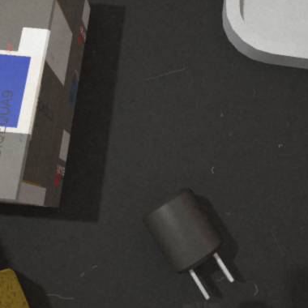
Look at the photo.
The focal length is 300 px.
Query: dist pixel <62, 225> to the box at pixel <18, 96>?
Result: About 2.6 inches.
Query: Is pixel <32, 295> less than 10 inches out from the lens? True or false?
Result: True.
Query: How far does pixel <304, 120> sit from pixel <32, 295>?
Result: About 6.5 inches.
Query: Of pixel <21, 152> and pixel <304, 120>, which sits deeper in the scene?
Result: Pixel <304, 120>.
